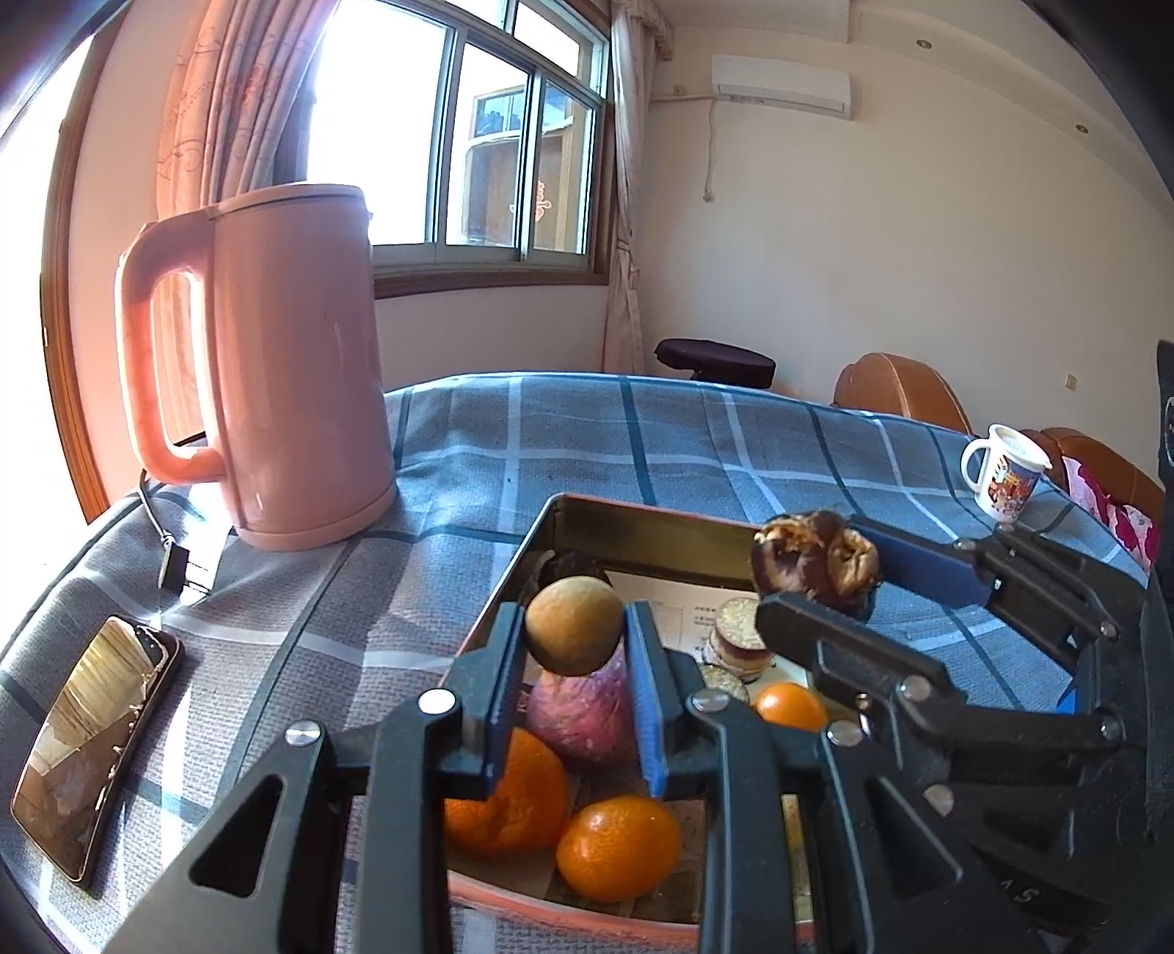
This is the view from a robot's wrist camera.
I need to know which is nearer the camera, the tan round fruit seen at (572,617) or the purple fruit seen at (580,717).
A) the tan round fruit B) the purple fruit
A)
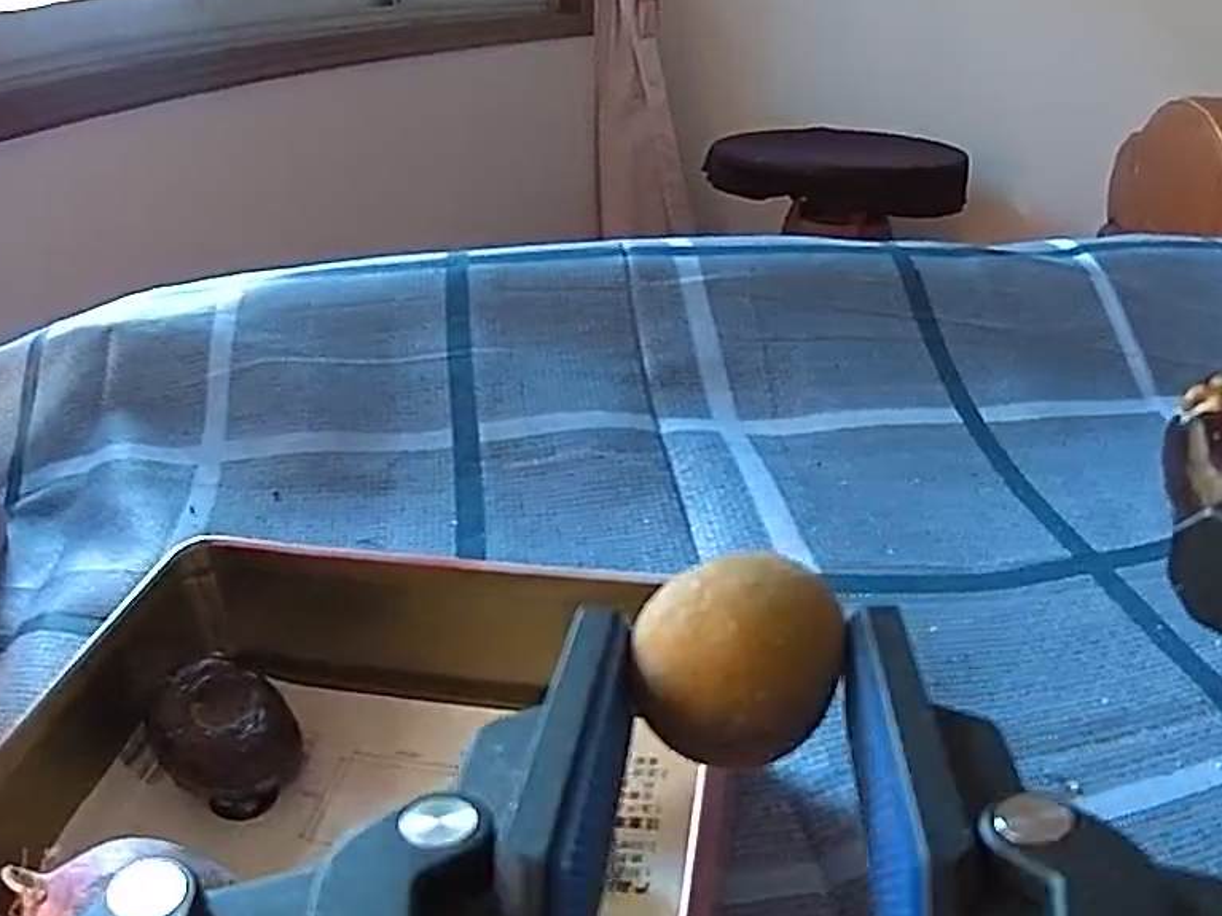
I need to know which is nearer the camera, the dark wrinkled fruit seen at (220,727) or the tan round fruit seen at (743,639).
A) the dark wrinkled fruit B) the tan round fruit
B)
